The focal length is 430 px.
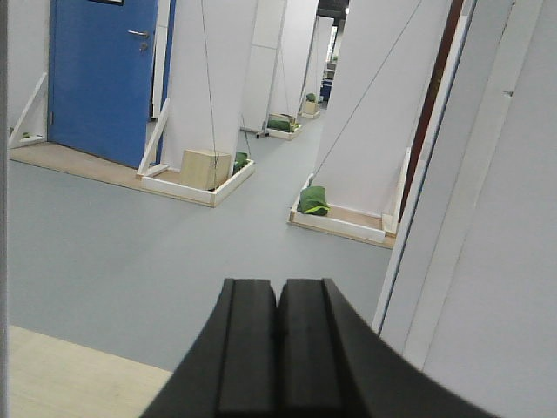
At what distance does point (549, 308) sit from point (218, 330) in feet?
1.723

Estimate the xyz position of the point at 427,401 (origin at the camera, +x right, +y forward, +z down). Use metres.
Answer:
(0.024, 0.067, 0.032)

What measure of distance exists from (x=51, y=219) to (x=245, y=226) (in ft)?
3.449

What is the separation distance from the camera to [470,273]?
1.625ft

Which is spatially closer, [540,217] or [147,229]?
[540,217]

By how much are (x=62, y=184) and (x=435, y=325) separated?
2.763m

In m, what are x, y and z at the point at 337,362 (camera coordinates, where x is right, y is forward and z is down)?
(0.012, 0.082, 0.033)

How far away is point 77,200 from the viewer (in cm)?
257.2

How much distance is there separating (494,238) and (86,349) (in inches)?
52.19

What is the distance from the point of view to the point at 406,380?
7.2 centimetres

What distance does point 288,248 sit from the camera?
243.2cm

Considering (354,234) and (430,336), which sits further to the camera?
(354,234)

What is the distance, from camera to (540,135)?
1.476 ft

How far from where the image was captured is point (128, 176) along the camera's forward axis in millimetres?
3141

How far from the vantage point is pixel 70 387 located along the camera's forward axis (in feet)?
4.041

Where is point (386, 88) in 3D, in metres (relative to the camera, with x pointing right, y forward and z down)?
(0.786, 3.036, -0.732)

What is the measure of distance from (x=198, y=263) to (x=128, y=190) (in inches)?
42.12

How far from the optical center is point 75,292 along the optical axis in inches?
67.22

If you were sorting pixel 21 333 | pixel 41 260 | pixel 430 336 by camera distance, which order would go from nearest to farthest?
pixel 430 336 < pixel 21 333 < pixel 41 260

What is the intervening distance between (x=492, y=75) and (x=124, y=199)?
2.560 m

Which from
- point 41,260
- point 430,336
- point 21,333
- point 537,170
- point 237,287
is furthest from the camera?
point 41,260

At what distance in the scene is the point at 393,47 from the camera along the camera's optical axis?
9.670ft

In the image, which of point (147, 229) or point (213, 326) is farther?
point (147, 229)
